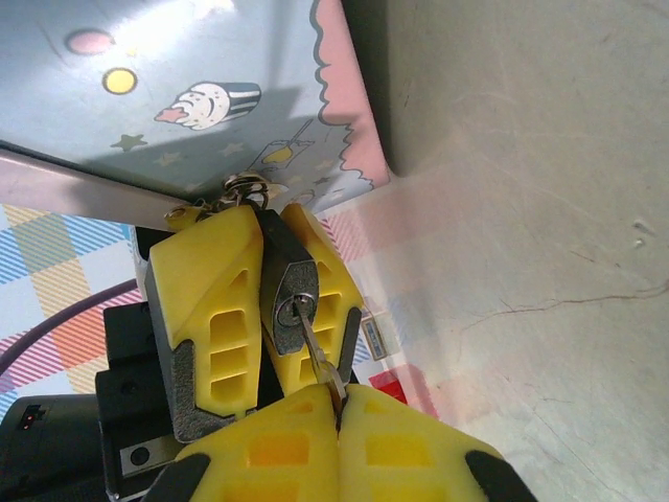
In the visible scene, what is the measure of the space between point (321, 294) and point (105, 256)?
2.306 feet

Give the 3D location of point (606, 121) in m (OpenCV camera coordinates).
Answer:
(0.045, -0.021, 0.067)

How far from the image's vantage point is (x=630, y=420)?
90 millimetres

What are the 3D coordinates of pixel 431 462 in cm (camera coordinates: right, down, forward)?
(1.6, 3.2, 6.3)

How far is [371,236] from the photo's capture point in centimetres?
32.2

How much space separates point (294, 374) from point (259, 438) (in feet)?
0.207

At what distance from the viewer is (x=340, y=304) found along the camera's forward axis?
131mm

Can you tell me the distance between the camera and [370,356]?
22.24 inches

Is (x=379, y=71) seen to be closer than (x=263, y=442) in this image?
No

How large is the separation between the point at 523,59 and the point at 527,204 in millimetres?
33

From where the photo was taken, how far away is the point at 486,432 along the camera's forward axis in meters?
0.206

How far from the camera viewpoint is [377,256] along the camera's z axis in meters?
0.327

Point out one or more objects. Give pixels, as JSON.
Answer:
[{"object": "single key", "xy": [319, 354]}]

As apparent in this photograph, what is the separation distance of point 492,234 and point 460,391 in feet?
0.450

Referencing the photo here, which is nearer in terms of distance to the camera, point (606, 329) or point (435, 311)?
point (606, 329)

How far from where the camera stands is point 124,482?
0.453 ft

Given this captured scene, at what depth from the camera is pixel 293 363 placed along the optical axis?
130 mm

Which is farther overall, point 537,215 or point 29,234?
point 29,234
